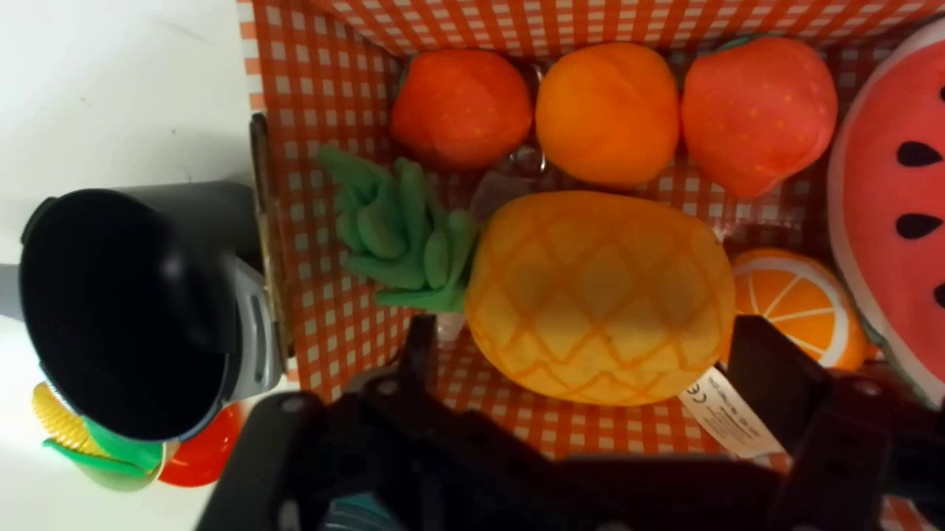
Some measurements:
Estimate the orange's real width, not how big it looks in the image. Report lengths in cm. 5.3
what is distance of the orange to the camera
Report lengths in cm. 19.5
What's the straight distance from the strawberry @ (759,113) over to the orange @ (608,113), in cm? 4.9
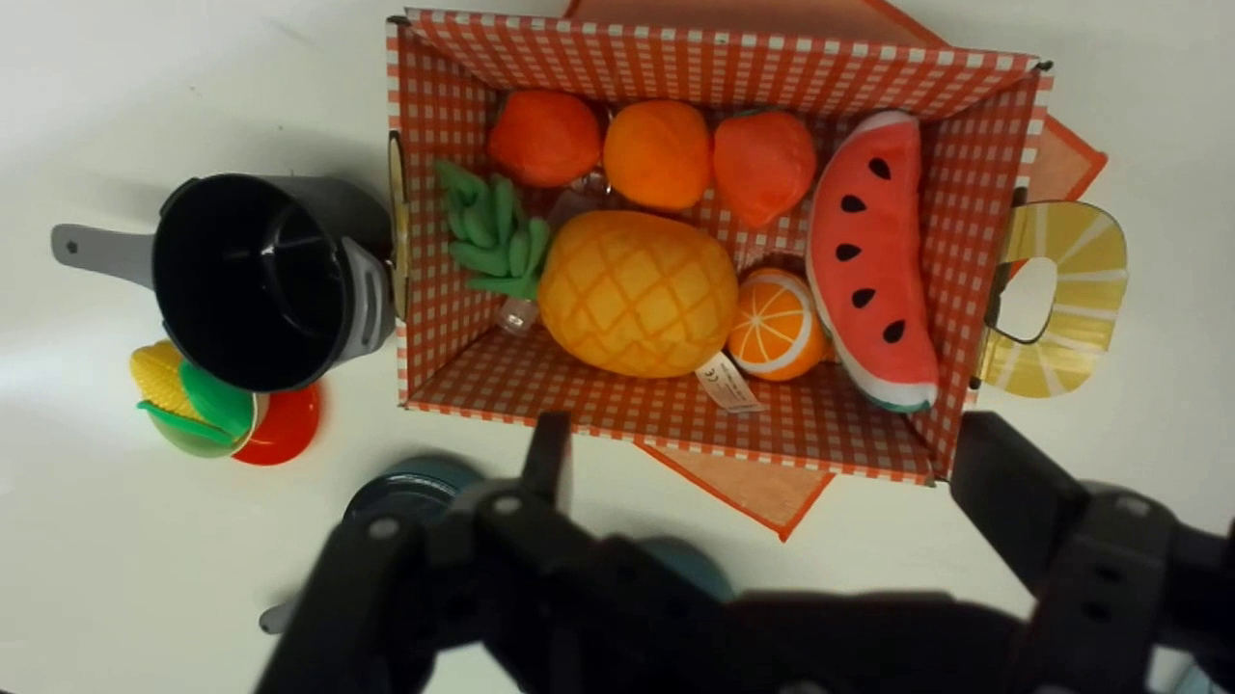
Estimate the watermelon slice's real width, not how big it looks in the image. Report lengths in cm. 5.0
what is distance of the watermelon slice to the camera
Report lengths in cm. 32.0
